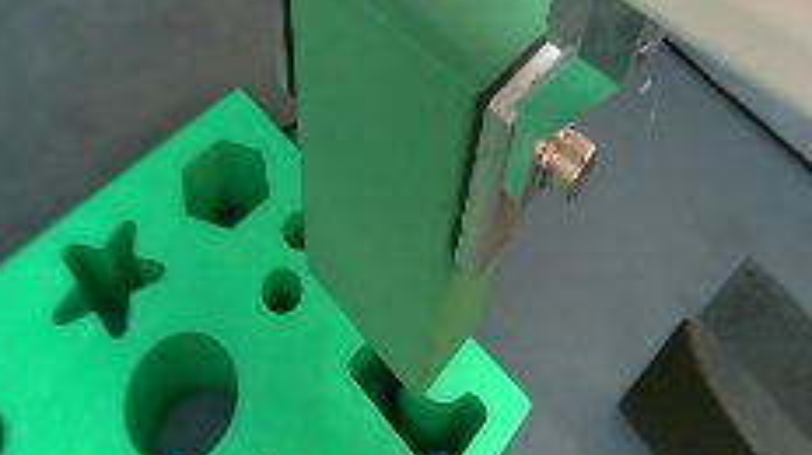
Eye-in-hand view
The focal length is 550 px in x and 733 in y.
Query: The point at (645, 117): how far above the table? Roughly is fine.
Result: Roughly 0.00m
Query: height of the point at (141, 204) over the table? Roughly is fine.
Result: Roughly 0.05m
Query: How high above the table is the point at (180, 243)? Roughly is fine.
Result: Roughly 0.05m
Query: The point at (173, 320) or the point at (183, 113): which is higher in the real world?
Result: The point at (173, 320)
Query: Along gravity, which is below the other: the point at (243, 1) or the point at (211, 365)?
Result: The point at (211, 365)
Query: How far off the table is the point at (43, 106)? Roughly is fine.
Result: Roughly 0.06m
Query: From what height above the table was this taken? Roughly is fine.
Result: Roughly 0.28m
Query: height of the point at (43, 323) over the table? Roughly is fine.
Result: Roughly 0.05m
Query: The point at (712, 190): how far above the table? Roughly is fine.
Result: Roughly 0.00m
